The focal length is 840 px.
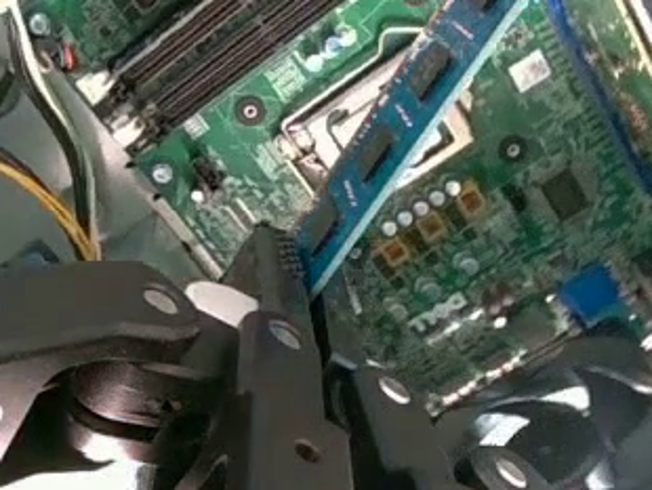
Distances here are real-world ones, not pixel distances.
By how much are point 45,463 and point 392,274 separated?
26.8cm

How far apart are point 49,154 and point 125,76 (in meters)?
0.056

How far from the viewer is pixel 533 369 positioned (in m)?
0.331

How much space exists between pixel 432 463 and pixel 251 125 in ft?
0.774

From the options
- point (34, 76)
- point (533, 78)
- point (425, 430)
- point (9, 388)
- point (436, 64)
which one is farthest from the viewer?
point (533, 78)

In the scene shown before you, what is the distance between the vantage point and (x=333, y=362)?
0.446 feet

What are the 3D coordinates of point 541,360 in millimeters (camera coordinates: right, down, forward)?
(82, 45, 330)

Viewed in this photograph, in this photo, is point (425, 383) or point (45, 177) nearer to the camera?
point (45, 177)

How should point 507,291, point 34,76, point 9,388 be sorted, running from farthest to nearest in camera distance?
point 507,291
point 34,76
point 9,388

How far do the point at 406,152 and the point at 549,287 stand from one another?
0.241m

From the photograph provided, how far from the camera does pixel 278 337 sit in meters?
0.128

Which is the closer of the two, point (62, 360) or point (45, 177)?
point (62, 360)

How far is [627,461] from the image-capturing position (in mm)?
273

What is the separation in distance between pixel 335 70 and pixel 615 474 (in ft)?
0.573

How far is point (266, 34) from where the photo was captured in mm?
315

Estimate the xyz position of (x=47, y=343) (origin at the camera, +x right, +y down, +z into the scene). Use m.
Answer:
(-0.032, 0.011, 0.093)

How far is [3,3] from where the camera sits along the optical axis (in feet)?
0.952

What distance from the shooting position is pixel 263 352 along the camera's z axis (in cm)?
11.9

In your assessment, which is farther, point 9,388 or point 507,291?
point 507,291

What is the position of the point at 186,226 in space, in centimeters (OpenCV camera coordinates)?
(-6.0, -0.8, 35.4)

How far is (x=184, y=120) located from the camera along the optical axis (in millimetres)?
327

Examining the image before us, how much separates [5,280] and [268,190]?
247mm

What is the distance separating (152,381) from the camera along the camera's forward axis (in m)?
0.111
